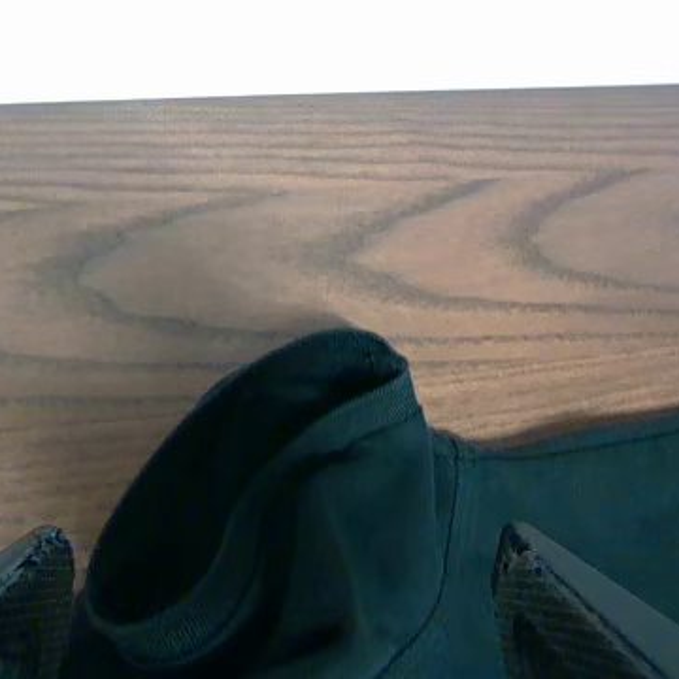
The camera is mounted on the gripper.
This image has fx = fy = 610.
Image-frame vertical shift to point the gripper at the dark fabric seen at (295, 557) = down
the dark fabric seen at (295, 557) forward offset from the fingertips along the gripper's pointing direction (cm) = 6.7
